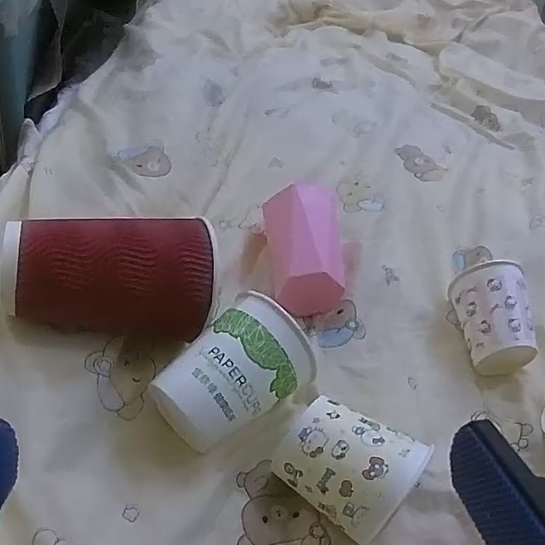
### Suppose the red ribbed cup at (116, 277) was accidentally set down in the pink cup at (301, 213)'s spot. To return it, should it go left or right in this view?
Left

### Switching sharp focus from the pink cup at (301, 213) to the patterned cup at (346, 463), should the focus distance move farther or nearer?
Nearer

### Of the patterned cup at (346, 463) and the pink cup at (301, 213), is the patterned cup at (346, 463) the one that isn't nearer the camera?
No

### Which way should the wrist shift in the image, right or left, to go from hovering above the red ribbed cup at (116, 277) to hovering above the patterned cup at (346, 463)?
Right

